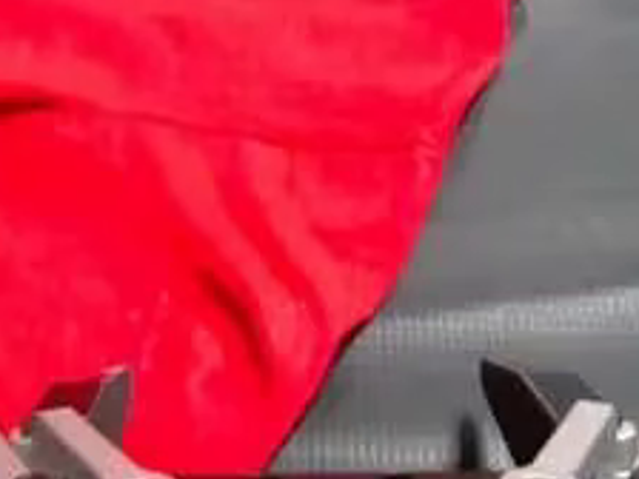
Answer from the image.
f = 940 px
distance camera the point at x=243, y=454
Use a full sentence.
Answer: The distance between the lens and the point at x=243, y=454 is 249 mm.
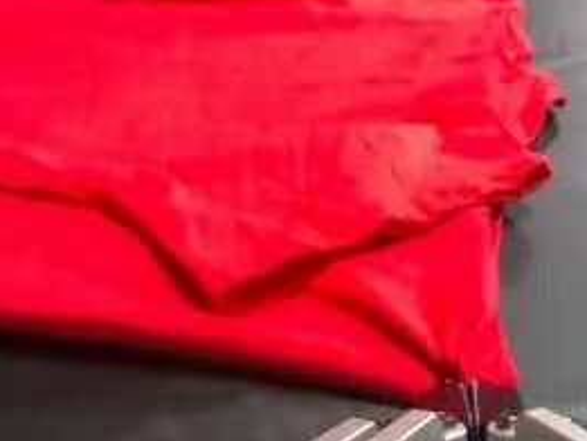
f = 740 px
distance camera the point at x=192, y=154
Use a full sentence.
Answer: The distance between the lens and the point at x=192, y=154 is 339 mm.
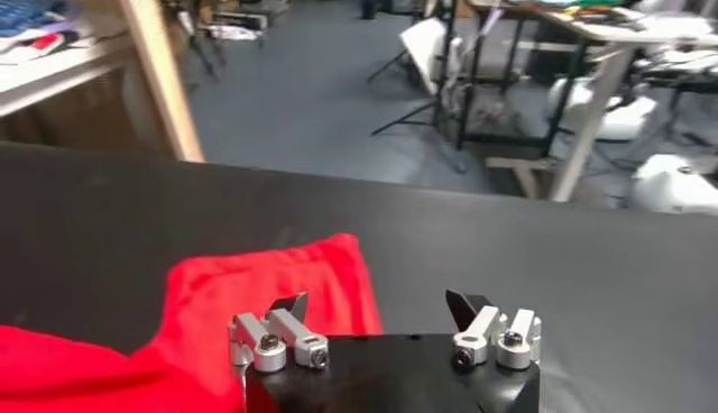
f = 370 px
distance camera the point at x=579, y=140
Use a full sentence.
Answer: The distance between the lens and the point at x=579, y=140 is 1354 mm.
